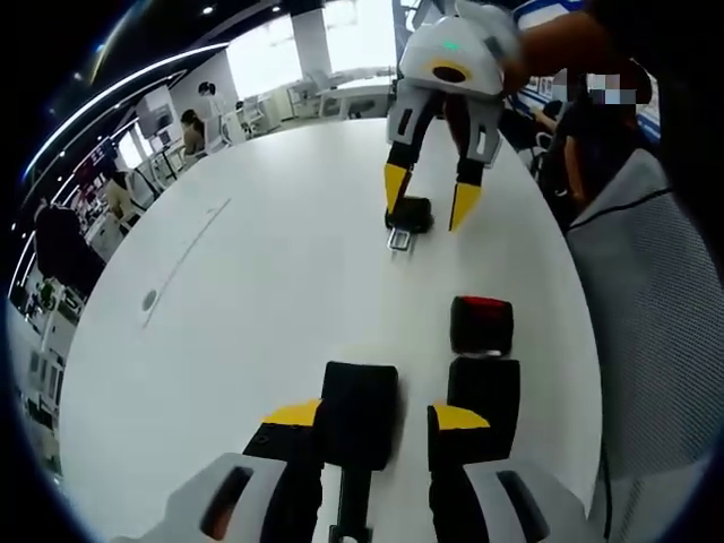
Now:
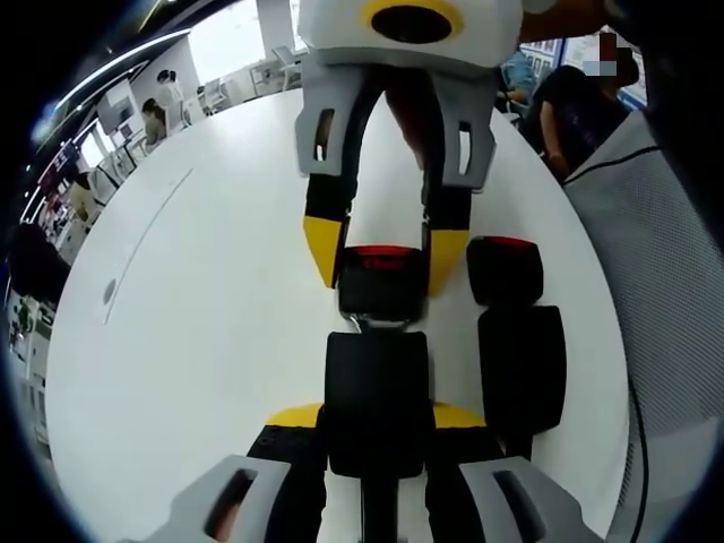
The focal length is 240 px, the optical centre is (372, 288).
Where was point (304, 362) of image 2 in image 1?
[314, 378]
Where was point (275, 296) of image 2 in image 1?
[298, 326]
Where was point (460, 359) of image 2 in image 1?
[432, 392]
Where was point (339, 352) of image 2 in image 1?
[337, 375]
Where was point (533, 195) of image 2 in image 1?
[533, 249]
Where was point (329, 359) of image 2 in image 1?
[329, 379]
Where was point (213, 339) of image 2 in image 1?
[246, 351]
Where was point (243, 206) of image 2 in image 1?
[279, 243]
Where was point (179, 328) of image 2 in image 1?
[218, 338]
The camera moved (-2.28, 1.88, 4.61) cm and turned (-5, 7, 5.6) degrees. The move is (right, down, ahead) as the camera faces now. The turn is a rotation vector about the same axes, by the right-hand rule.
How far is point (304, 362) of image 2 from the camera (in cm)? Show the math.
In image 1: (314, 378)
Lens distortion: small
With the camera's turn undone = (314, 378) rotated by (5, -7, -5.6) degrees = (292, 364)
Shift in x = 292 − 304 = -12 px
Pixels from centre = 292 − 372 = -80 px
Depth = (focal length × move right − pixels from centre × move ahead) ÷ shift = (240 × (-2.28) − (-80) × 4.61) ÷ (-12) = (-547.2 − (-368.8)) ÷ (-12) = -178.4 ÷ (-12) = 14.9 cm
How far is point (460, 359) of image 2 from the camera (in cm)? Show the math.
In image 1: (432, 392)
Lens distortion: too large to triangulate
Estimated depth ≈ 13.7 cm
